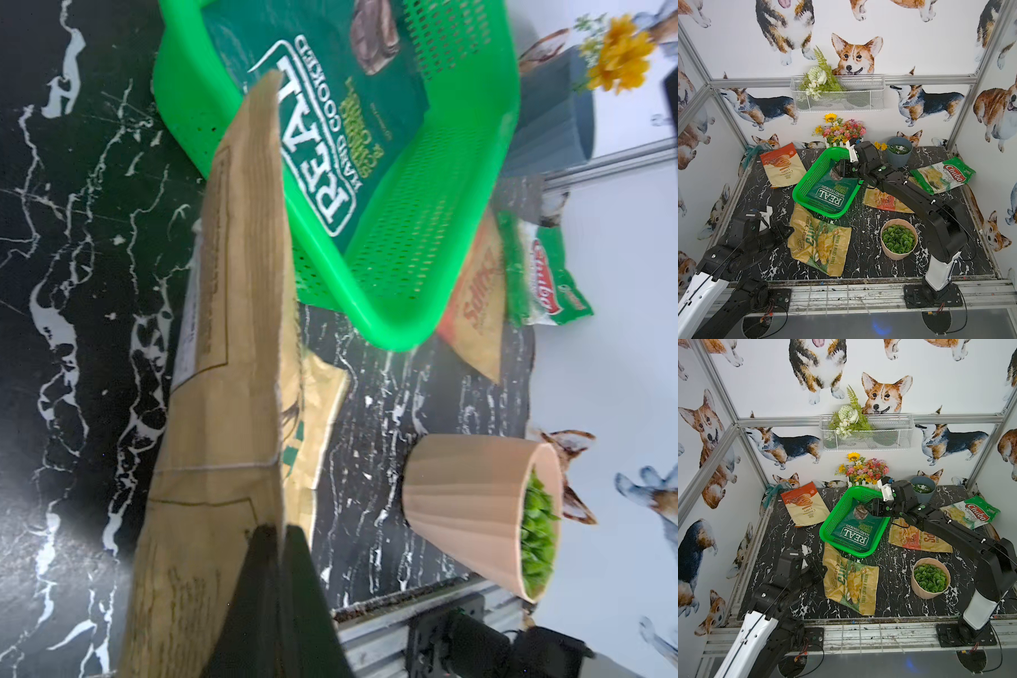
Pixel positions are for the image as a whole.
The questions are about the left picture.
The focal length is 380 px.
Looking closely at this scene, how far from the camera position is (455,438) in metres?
0.446

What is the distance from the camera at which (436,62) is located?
1.414 feet

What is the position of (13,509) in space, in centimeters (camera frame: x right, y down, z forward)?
(-16.3, 8.0, 16.7)

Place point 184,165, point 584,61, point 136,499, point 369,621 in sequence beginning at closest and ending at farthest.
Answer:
point 136,499 → point 184,165 → point 369,621 → point 584,61

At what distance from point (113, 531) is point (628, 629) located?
78.9 centimetres

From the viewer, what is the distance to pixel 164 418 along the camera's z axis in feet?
0.745

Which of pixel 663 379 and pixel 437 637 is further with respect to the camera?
pixel 663 379

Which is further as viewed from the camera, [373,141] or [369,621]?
[369,621]

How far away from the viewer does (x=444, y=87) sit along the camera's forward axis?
1.462 feet

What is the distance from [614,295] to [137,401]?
0.876m

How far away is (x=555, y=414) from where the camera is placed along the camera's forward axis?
0.809 meters

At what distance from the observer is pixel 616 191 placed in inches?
33.74

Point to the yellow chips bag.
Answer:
(219, 411)

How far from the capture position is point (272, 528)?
0.085 m

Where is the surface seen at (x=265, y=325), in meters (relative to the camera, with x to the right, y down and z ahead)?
(-0.019, -0.003, 0.094)

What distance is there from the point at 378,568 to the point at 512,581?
0.403 ft

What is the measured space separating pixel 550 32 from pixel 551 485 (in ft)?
1.951

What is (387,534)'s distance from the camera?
1.382 feet
